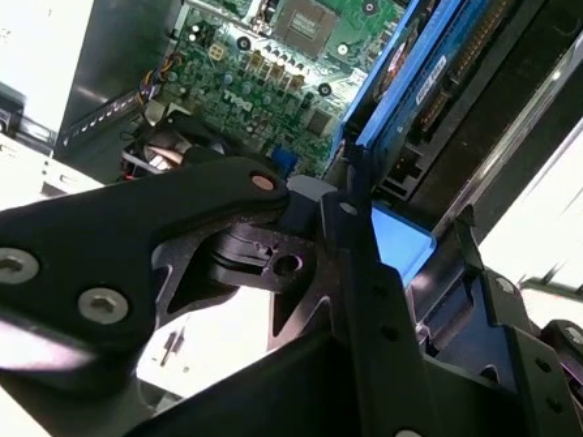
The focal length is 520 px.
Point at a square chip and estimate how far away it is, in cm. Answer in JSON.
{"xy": [304, 28], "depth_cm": 40.8}
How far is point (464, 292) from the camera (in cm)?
12.5
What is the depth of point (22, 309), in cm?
6.1
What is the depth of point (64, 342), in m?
0.061
